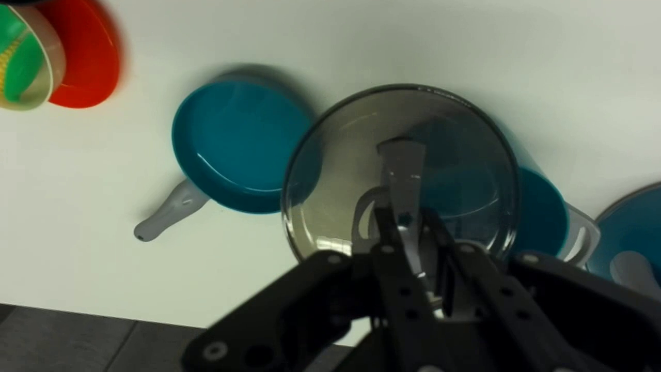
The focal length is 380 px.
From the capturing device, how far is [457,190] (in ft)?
0.596

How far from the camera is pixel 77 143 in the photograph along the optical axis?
33.0cm

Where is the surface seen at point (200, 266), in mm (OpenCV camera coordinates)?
(-141, 84, 404)

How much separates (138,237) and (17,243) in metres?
0.174

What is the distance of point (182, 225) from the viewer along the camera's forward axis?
0.372 meters

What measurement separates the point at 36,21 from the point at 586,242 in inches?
14.46

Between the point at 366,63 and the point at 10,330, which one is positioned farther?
the point at 10,330

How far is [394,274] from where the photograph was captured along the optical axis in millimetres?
107

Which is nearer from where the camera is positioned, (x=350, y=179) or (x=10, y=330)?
(x=350, y=179)

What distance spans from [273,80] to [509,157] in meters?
0.173

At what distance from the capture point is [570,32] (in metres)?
0.240

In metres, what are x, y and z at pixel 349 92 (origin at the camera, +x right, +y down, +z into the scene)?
(0.013, -0.070, 0.277)

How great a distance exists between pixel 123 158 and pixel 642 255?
0.423 metres

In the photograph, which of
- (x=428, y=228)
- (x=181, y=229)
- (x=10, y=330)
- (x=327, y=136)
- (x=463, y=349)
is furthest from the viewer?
(x=10, y=330)

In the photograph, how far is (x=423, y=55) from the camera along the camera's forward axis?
25.7 cm

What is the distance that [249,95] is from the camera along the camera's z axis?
0.283 m

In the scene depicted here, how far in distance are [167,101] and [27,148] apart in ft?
0.501

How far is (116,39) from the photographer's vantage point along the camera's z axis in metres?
0.273

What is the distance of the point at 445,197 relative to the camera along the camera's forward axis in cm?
18.3

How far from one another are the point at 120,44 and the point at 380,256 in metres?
0.259

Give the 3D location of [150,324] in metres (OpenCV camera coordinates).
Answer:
(-0.369, 0.277, 0.765)

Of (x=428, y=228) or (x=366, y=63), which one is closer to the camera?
(x=428, y=228)

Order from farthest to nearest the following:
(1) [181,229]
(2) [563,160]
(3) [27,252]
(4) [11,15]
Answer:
(3) [27,252] > (1) [181,229] > (2) [563,160] > (4) [11,15]
